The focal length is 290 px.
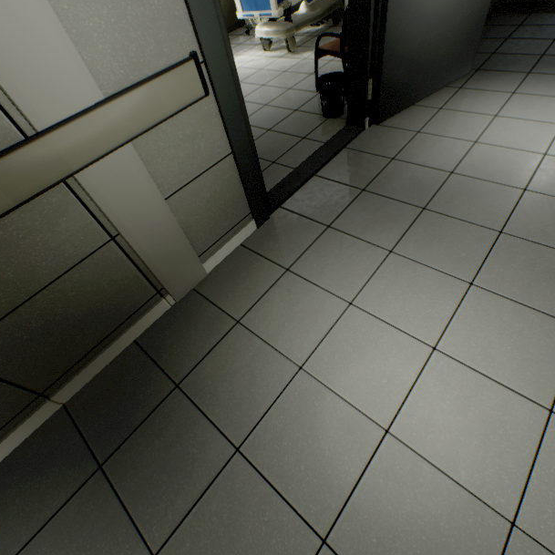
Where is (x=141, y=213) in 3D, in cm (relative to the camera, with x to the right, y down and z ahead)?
(-72, -34, 156)

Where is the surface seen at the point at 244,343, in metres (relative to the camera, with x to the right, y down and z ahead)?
(-0.20, 0.39, 1.74)

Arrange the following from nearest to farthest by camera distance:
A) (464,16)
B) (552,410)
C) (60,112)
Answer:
(60,112), (552,410), (464,16)

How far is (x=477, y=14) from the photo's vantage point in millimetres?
2829

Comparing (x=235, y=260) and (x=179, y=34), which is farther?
(x=235, y=260)

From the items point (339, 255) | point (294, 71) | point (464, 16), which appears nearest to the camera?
point (339, 255)

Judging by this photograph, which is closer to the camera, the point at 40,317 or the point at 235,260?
the point at 40,317

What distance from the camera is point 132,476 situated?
1.41 m

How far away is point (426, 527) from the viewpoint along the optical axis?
112 cm

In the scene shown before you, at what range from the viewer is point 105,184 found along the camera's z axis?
1360 mm

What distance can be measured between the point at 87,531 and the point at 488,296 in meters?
2.32

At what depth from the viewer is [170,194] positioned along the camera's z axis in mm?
1670

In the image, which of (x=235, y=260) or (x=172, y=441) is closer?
(x=172, y=441)

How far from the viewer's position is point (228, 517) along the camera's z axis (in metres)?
1.25

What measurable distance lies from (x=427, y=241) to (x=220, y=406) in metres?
1.67

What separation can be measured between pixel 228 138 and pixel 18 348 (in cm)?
157

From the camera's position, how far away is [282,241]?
221 centimetres

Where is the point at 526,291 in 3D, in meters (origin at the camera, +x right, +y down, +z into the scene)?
(1.39, 0.08, 1.63)

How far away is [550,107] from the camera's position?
2666mm

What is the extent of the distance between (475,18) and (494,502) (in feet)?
13.0

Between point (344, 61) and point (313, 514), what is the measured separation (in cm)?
392

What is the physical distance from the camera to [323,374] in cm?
155

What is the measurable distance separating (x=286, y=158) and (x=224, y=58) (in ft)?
4.73
